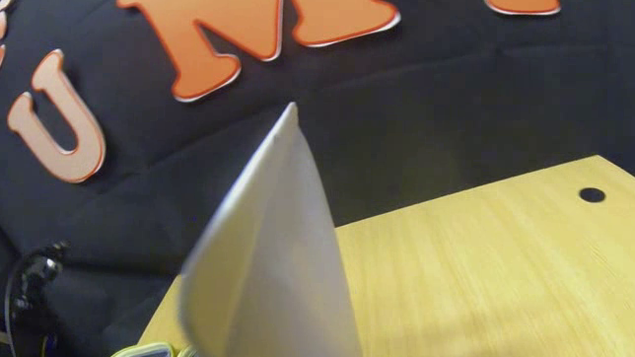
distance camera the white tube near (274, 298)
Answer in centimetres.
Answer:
Approx. 6.6 cm
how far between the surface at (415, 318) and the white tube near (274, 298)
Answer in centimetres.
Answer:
Approx. 37.6 cm
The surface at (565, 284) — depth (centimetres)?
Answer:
Approx. 30.5 cm
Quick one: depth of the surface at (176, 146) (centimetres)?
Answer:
Approx. 51.5 cm
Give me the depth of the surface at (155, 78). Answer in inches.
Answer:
Approx. 17.4 in
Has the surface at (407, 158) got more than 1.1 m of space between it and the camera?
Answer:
No
